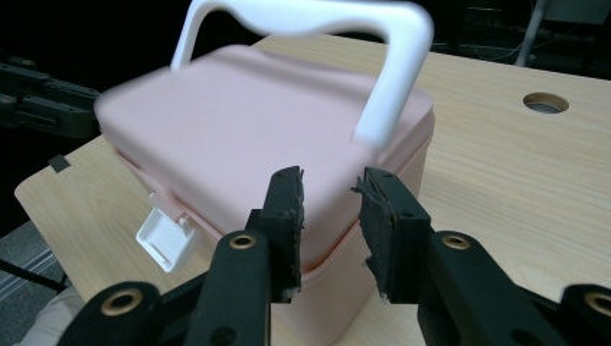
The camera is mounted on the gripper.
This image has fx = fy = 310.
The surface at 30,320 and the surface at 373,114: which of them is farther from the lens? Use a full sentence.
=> Comparing the surface at 30,320 with the surface at 373,114, the object at greater depth is the surface at 30,320.
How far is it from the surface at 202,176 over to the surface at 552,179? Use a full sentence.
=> Measured point to point, the surface at 202,176 and the surface at 552,179 are 34.4 cm apart.
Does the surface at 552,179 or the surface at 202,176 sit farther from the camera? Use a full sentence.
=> Checking the surface at 552,179 against the surface at 202,176, the farther from the camera turns out to be the surface at 552,179.
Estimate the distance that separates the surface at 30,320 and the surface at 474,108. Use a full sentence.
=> The estimated distance from the surface at 474,108 to the surface at 30,320 is 136.3 cm.
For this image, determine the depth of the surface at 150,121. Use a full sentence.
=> Relative to the camera, the surface at 150,121 sits at a depth of 22.0 cm.
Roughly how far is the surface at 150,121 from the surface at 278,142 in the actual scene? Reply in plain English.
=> Straight-line distance, the surface at 150,121 to the surface at 278,142: 10.1 cm.
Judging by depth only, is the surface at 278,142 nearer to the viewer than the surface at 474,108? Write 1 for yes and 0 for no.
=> 1
